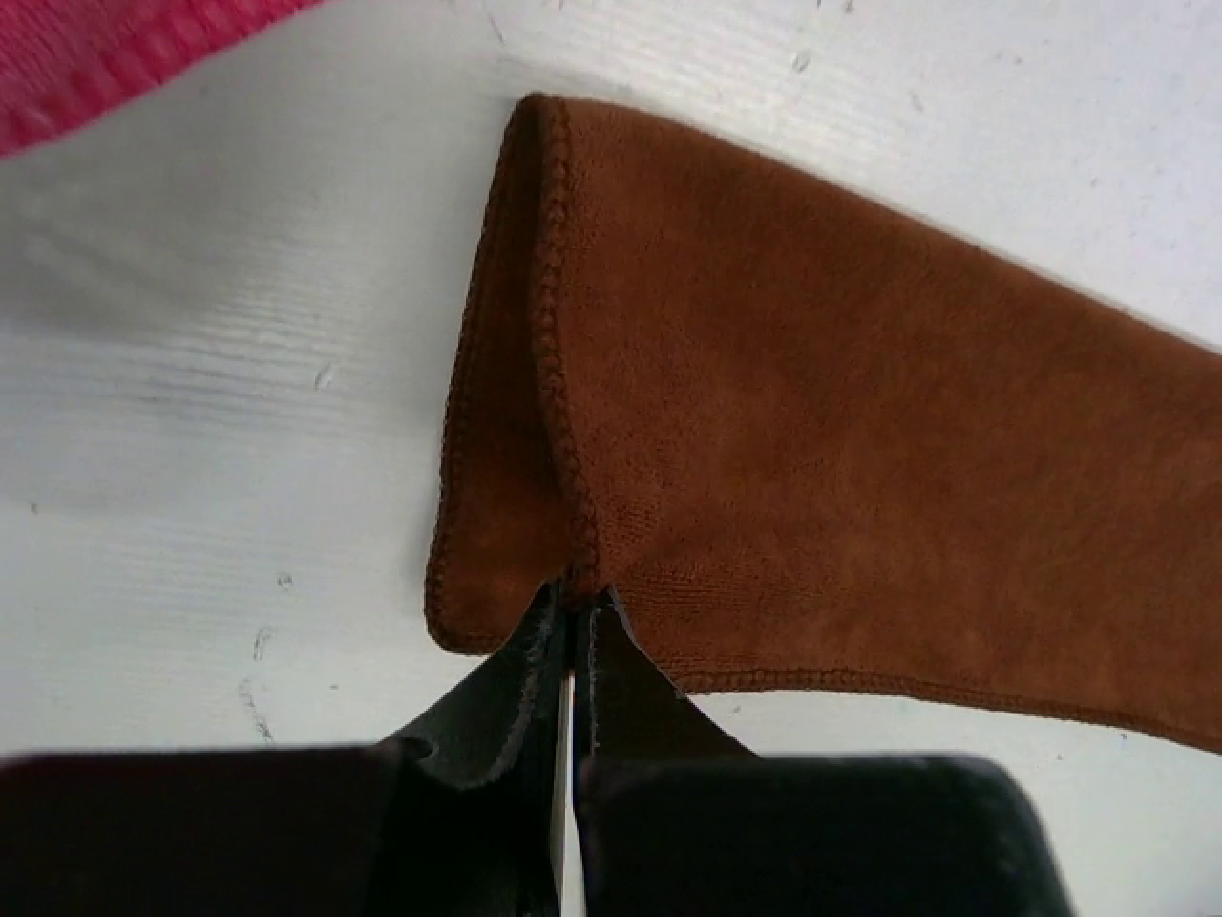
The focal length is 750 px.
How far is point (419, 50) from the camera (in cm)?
16.2
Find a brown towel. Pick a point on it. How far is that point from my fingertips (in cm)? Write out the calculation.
Where the fingertips would meet: pixel (582, 587), depth ≈ 14.8 cm
Brown towel: pixel (860, 457), depth ≈ 22.8 cm
Ahead = object depth − fingertip depth = 22.8 − 14.8 = 8.0 cm
Right of the fingertips ≈ 8.1 cm
Down from the fingertips ≈ -2.7 cm
Straight-line distance = √(ahead² + right² + down²) = √(8.0² + 8.1² + (-2.7)²) = 11.7 cm
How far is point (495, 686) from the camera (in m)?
0.091
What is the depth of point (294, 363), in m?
0.185
